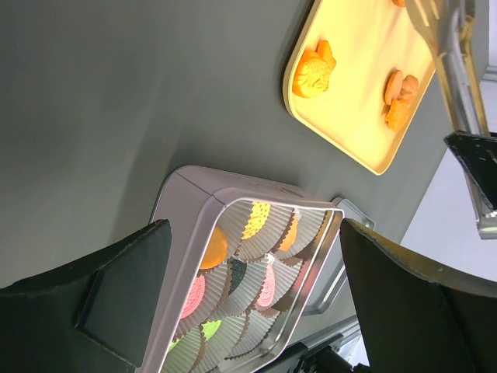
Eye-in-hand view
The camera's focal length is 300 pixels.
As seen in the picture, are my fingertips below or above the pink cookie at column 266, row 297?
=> above
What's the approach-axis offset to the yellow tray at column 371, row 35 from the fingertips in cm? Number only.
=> 24.5
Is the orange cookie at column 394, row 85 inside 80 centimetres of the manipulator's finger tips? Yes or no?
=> yes
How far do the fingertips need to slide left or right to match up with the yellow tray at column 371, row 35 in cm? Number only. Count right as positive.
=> 12.2
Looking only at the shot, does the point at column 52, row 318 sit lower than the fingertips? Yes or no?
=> yes
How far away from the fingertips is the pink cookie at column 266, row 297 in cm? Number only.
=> 18.5
